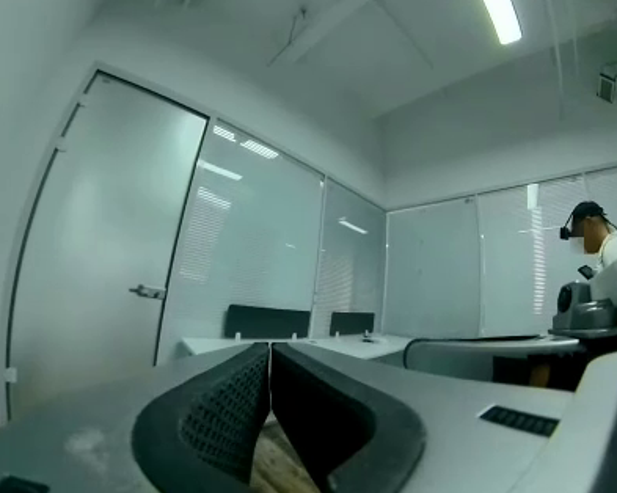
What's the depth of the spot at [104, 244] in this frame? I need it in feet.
The spot at [104, 244] has a depth from the camera of 3.5 feet.
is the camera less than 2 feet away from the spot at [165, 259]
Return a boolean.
false
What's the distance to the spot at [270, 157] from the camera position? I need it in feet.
Along the camera's viewing axis, the spot at [270, 157] is 6.3 feet out.
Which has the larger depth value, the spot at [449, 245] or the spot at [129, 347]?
Measured from the camera, the farther of the spot at [449, 245] and the spot at [129, 347] is the spot at [449, 245].
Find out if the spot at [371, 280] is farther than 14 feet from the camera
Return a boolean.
false
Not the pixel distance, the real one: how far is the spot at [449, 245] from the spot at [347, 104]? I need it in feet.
Taking depth into account, the spot at [449, 245] and the spot at [347, 104] are 7.0 feet apart.
